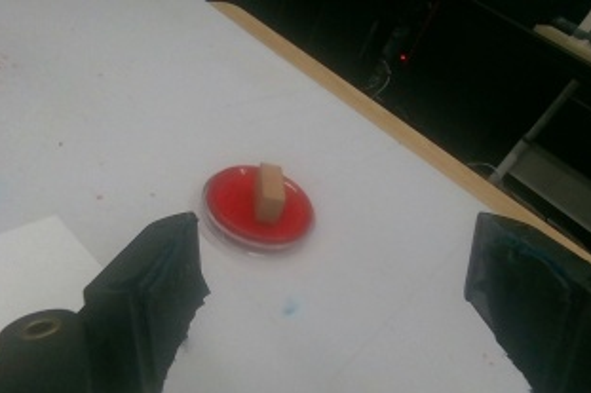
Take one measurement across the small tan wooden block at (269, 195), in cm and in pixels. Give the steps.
True span ≈ 4.0 cm
Edges: (269, 164), (269, 223)
Span in the image = 223 - 164 = 59 px
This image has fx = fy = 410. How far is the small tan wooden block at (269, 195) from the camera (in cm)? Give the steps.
Depth = focal length · true span / span in the image = 410 · 4.0 / 59 = 27.8 cm
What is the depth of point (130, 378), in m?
0.069
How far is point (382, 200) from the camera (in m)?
0.363
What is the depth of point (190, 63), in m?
0.425
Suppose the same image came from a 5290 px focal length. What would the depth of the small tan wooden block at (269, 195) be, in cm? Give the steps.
Depth = focal length · true span / span in the image = 5290 · 4.0 / 59 = 358.6 cm
